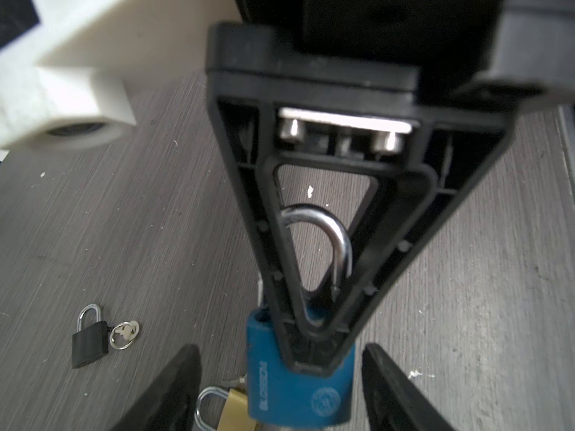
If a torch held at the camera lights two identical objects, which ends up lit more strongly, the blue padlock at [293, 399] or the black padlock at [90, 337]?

the blue padlock

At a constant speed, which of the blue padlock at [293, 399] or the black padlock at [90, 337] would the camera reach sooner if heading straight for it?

the blue padlock

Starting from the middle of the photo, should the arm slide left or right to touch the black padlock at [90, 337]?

left

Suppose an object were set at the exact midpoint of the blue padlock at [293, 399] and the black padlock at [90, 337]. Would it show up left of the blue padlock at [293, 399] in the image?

yes

